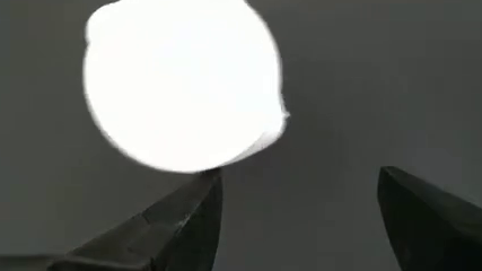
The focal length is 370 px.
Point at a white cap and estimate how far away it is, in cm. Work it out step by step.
Position in the image: (184, 59)
Endpoints: (87, 100), (276, 52)
Span in pixels = √((276 - 87)² + (100 - 52)²) = 195 px
Physical span ≈ 4.2 cm
Distance = focal length · physical span / span in pixels = 370 · 4.2 / 195 = 8.0 cm
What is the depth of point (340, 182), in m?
0.165
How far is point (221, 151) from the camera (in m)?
0.079
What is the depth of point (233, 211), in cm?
16.3
